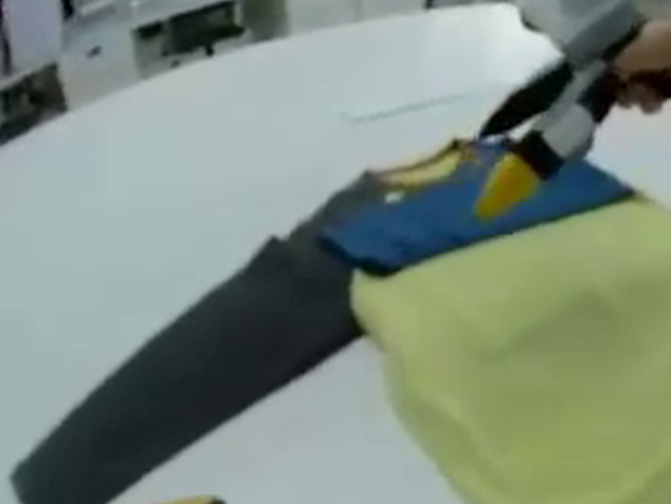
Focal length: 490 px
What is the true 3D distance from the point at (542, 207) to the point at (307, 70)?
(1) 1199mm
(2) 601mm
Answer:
2
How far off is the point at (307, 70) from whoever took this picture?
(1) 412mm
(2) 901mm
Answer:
2
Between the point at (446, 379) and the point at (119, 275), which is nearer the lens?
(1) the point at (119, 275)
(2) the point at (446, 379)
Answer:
2
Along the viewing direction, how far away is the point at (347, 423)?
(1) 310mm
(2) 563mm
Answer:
1
